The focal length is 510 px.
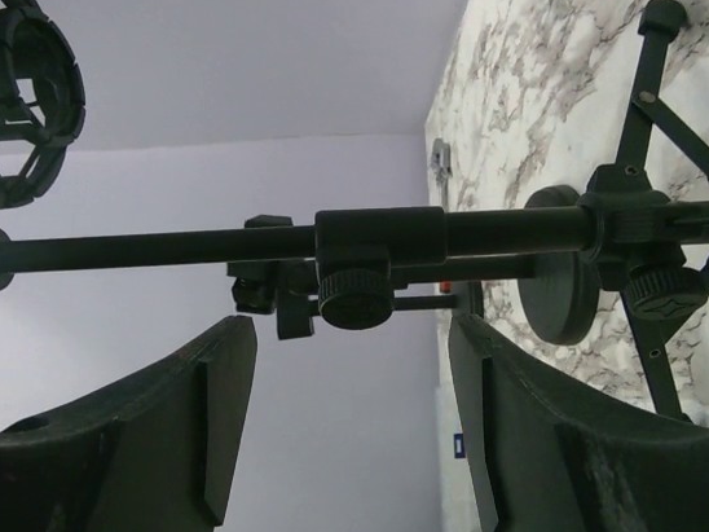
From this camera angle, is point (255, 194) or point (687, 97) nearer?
point (687, 97)

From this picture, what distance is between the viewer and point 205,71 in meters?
0.737

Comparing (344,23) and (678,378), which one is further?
(344,23)

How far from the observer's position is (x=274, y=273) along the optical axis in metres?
0.342

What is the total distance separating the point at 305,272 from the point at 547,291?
16.1 centimetres

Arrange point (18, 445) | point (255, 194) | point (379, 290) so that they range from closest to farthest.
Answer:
point (18, 445)
point (379, 290)
point (255, 194)

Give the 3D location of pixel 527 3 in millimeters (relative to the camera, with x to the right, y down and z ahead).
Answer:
(137, -208, 391)

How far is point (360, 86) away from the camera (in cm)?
79.7

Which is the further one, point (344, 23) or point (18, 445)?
point (344, 23)

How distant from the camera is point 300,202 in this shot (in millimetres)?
971

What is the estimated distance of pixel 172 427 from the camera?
8.6 cm

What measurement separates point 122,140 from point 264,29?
0.459 meters

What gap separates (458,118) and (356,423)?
1.836ft

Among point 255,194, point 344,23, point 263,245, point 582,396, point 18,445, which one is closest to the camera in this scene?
point 18,445

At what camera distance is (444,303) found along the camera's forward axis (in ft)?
2.048

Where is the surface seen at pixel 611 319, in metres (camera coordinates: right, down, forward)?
(0.147, 0.030, 0.284)

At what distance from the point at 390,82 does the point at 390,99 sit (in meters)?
0.056

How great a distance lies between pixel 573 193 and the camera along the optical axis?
0.317m

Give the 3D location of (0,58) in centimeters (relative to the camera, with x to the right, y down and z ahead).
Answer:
(-13.3, -7.8, 19.2)

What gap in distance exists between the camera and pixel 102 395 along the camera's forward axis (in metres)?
0.088

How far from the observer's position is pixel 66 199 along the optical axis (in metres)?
0.968

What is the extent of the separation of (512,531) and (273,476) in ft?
2.973

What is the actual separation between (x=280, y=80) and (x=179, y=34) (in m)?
0.168
